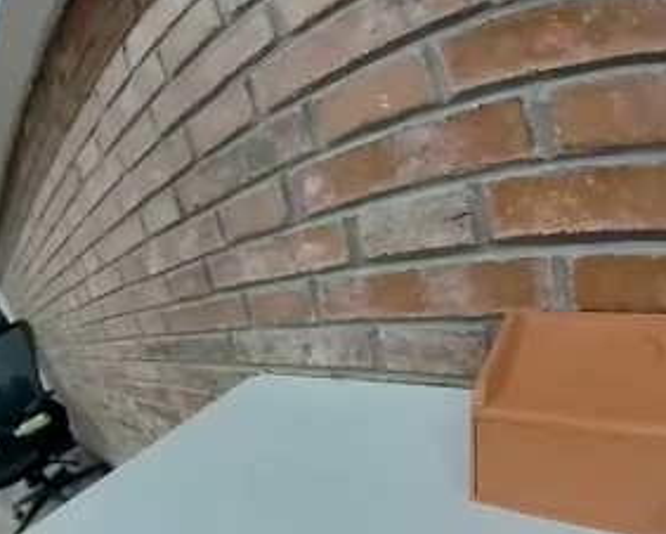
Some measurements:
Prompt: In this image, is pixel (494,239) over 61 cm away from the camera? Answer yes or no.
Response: no

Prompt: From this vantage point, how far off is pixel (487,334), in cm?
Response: ~31.1 cm

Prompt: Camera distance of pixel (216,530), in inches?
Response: ~7.6 in

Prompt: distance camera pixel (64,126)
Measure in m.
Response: ~0.601 m

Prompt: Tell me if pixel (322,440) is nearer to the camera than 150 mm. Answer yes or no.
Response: no

